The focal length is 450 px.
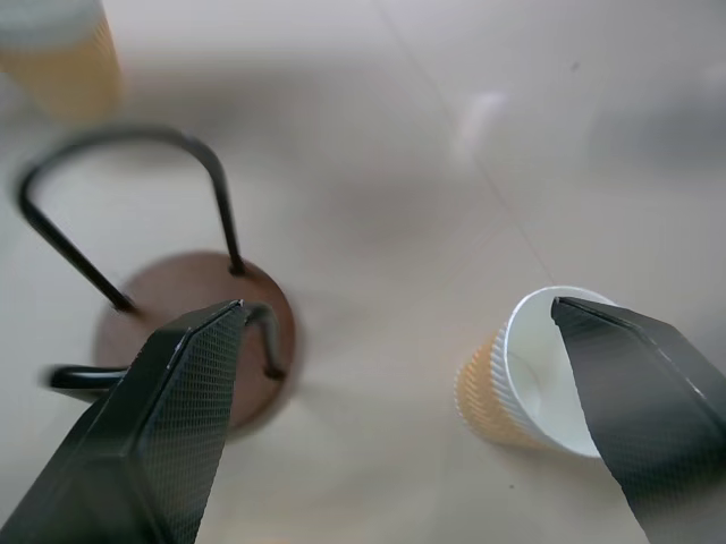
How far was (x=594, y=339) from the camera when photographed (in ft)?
0.283

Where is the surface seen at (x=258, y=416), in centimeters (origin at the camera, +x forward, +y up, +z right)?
(24.4, -7.8, -5.4)

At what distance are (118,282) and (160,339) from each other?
0.207m

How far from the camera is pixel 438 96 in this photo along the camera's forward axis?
1.182 feet

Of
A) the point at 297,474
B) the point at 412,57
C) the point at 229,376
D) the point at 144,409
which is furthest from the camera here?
the point at 412,57

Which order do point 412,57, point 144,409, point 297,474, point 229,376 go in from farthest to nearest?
1. point 412,57
2. point 297,474
3. point 229,376
4. point 144,409

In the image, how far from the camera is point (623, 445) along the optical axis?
76 millimetres

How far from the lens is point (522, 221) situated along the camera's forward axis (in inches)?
12.83

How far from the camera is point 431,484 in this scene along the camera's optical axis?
24.5cm

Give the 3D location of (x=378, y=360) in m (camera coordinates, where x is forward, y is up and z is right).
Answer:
(0.268, -0.053, 0.013)

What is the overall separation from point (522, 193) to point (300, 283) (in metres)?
0.183

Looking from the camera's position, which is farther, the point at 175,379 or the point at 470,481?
the point at 470,481

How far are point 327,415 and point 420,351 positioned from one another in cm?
6.8

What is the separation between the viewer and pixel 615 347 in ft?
0.262

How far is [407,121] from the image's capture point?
345 mm

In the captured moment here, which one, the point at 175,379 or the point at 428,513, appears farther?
the point at 428,513

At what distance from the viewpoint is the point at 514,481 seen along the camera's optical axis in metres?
0.252

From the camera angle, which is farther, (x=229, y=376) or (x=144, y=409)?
(x=229, y=376)

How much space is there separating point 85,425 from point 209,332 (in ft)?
0.085

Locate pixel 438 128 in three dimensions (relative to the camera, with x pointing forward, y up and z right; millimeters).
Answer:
(347, 112, 64)

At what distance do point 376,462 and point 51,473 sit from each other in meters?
0.211

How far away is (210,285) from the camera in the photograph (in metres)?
0.261

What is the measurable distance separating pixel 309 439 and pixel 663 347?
0.673 feet
